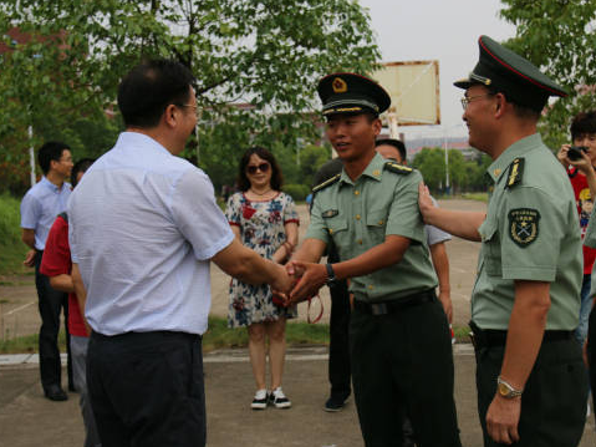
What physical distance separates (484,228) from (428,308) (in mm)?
863

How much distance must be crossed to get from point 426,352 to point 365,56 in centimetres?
584

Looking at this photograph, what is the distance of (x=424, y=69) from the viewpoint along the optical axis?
21.7 m

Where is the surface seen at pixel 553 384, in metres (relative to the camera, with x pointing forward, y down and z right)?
(2.45, 0.57, 0.90)

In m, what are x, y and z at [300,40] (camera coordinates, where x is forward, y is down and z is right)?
(8.10, -2.19, 0.03)

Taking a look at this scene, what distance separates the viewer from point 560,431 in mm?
2452

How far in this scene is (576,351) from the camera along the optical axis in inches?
99.1

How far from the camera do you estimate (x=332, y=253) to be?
5606 mm

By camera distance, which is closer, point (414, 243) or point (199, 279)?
point (199, 279)

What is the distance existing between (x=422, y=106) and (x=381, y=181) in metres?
19.7

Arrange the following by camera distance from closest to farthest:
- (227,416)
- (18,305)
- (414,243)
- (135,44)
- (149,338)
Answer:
(149,338) → (414,243) → (227,416) → (135,44) → (18,305)

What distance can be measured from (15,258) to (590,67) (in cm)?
1286

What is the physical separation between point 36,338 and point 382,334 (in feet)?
19.4

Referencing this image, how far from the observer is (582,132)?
5219mm

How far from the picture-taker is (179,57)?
8.04 meters

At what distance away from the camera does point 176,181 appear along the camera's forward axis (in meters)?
2.37

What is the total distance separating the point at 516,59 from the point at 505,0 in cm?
973

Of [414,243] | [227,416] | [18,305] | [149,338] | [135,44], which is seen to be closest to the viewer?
[149,338]

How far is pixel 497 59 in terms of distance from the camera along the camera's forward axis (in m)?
2.55

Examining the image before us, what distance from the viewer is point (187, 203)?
2.38 m

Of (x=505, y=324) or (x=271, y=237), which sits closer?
(x=505, y=324)

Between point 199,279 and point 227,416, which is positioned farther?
point 227,416

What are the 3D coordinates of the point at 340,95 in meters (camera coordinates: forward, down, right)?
(3.62, -0.69, 0.23)
